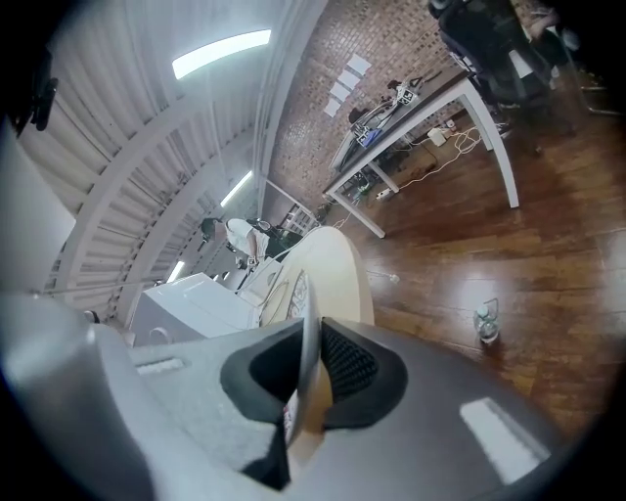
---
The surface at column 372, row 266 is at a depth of 1.3 m.
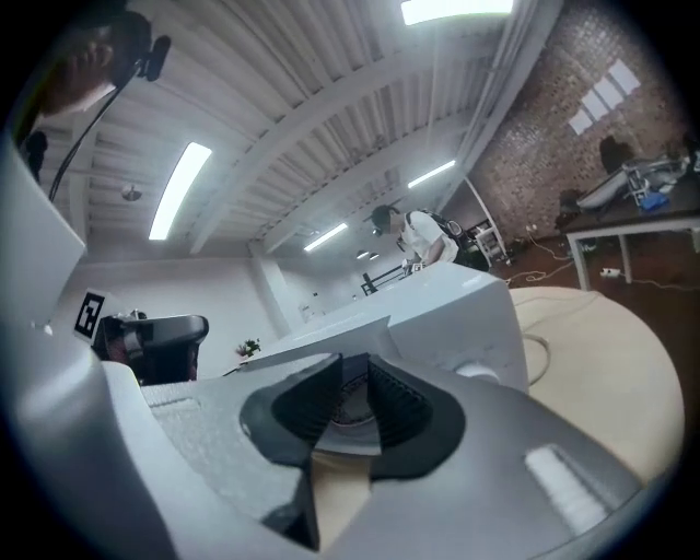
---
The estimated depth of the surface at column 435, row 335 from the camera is 0.1 m.
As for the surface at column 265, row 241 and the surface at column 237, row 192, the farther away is the surface at column 265, row 241.
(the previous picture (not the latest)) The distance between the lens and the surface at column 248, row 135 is 2.8 m.
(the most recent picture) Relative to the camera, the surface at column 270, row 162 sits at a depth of 1.5 m.
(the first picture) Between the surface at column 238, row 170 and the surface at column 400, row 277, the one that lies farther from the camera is the surface at column 238, row 170.
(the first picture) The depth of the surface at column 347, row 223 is 2.4 m.
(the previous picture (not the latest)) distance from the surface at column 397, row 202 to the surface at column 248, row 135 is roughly 3.5 m
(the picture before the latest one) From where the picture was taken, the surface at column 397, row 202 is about 1.5 m away.
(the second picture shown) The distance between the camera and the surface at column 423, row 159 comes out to 3.2 m.
